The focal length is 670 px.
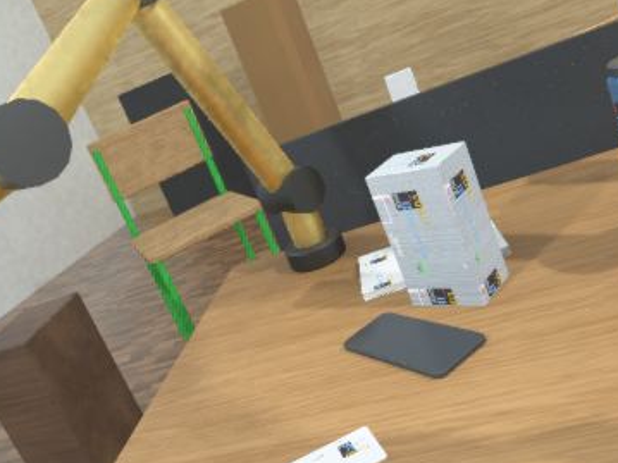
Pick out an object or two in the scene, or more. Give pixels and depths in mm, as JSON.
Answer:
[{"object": "phone", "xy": [415, 345], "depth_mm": 721}, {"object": "box", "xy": [439, 226], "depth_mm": 744}]

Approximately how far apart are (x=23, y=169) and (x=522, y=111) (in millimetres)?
1065

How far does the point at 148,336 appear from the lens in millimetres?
2839

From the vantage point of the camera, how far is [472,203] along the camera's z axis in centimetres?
75.7

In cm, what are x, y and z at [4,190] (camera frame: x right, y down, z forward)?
(-26.8, -3.6, 57.3)

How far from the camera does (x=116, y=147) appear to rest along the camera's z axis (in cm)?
245.4

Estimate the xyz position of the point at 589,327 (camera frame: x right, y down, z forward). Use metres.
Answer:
(0.261, 0.090, 0.653)

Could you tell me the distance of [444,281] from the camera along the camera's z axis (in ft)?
2.547

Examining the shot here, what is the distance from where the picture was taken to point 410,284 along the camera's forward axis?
0.809m

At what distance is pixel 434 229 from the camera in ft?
2.461

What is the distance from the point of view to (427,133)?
1399 millimetres

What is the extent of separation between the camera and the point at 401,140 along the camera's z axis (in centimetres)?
141.1
